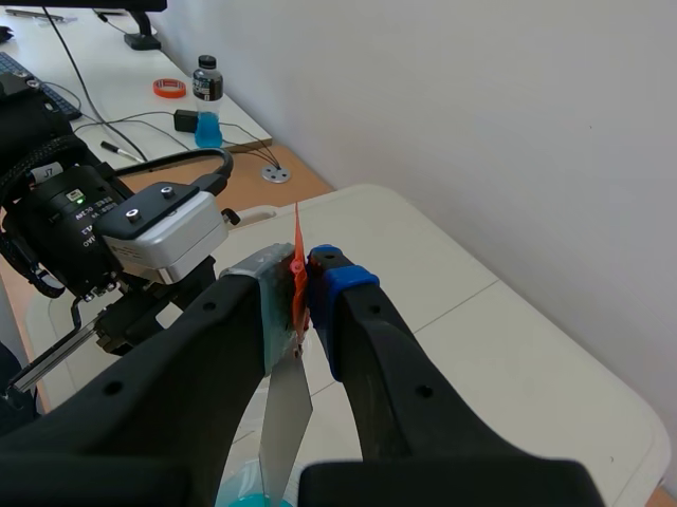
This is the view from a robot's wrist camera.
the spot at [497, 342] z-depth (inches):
21
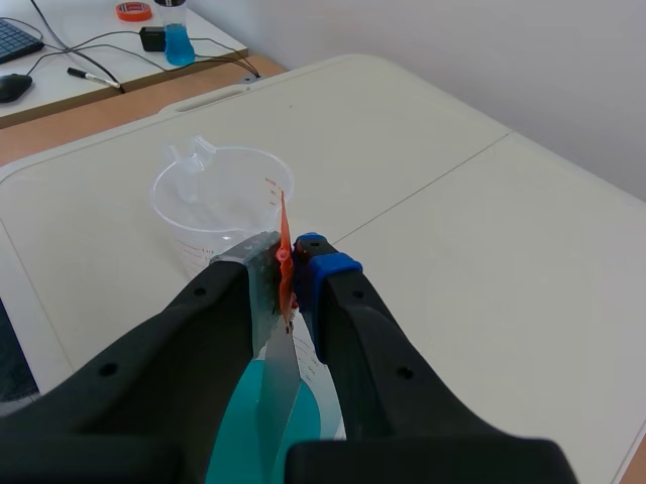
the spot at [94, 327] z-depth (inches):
11
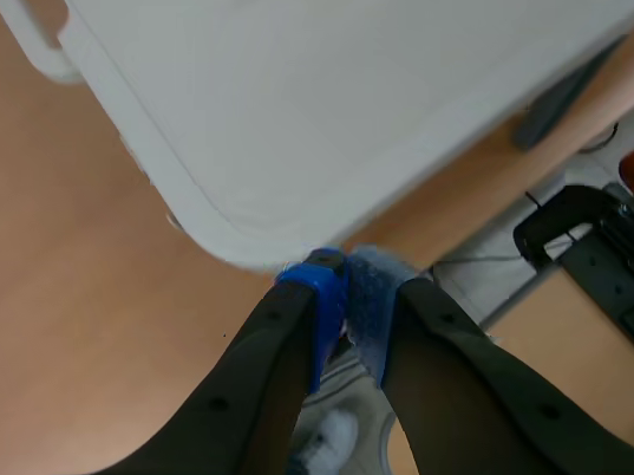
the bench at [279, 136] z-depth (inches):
10
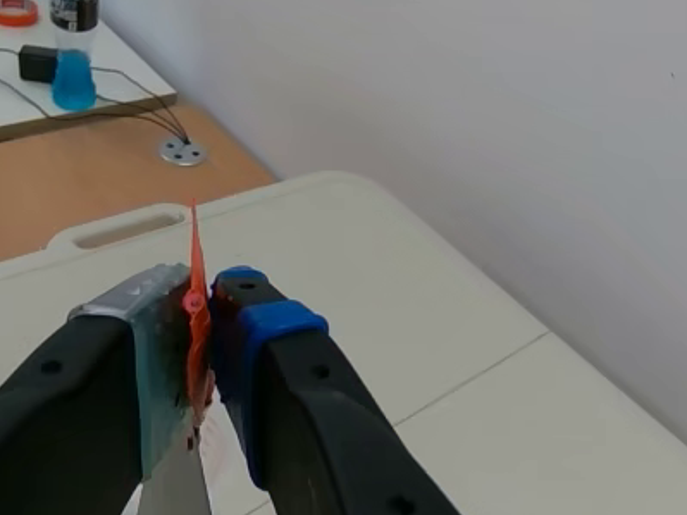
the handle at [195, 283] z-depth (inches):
5
